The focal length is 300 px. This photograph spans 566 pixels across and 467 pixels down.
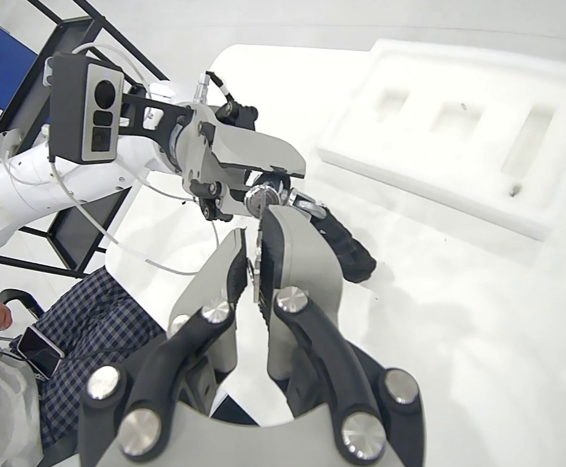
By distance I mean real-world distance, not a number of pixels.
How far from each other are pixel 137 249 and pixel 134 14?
265.2 cm

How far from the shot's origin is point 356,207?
0.440 m

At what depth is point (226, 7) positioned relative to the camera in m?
1.698

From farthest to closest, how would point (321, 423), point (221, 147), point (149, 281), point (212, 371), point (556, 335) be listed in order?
point (149, 281), point (556, 335), point (221, 147), point (212, 371), point (321, 423)

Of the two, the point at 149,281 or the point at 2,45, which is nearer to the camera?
the point at 149,281

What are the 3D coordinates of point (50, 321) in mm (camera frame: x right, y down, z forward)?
(-585, 221, 684)

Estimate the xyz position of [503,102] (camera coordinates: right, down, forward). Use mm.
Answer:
(274, -162, 364)

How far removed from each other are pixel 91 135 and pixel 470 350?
1.390 ft

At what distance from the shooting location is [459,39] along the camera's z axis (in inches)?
40.47

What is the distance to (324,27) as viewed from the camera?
1308mm

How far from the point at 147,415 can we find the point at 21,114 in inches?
45.54

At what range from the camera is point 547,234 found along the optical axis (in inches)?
12.46

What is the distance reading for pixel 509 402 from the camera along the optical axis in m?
0.308

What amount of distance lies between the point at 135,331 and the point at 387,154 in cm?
63.9

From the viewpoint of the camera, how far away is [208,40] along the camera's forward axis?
5.497 ft

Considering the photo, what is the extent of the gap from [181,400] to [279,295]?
0.131ft

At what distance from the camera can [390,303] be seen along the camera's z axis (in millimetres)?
385

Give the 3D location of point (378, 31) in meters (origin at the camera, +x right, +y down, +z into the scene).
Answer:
(0.387, -0.825, 1.178)

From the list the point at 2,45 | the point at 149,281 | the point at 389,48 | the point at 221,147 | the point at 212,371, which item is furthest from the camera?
the point at 2,45

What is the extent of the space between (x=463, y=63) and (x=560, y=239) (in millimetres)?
253

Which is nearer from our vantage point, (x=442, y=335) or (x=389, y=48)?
(x=442, y=335)

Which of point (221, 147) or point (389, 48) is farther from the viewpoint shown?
point (389, 48)

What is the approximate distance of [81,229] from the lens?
1014 millimetres
